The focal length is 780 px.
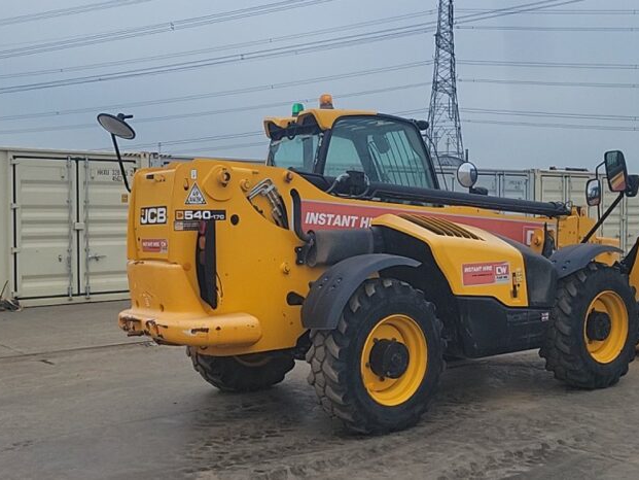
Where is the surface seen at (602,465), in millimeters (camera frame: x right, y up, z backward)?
(1685, -1339, -4596)

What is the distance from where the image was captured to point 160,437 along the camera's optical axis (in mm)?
5369

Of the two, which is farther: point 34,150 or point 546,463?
point 34,150

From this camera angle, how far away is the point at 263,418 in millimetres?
5769

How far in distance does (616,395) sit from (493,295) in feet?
4.92

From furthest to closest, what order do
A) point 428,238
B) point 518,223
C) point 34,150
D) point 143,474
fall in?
1. point 34,150
2. point 518,223
3. point 428,238
4. point 143,474

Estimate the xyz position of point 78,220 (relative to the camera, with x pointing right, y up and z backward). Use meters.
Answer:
(-3.98, 0.31, -12.90)

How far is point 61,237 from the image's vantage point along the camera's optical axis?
12.8 metres

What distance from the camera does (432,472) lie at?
4.49 meters

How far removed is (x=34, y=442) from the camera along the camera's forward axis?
5.33 metres

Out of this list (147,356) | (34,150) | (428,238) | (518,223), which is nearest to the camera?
(428,238)

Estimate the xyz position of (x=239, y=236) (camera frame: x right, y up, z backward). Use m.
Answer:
(-0.52, 0.02, -5.08)

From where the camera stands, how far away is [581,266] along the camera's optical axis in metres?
6.41

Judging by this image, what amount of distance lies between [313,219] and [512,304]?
67.7 inches

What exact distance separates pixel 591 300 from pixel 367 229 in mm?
2118

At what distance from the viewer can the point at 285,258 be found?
17.4 ft

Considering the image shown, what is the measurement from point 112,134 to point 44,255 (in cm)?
775

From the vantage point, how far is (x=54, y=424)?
5.81m

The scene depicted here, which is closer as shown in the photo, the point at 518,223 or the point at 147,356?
the point at 518,223

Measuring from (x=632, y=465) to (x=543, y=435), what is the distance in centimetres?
71

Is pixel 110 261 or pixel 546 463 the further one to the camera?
pixel 110 261

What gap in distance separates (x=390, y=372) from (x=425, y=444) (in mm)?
517

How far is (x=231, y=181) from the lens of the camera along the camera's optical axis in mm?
5060
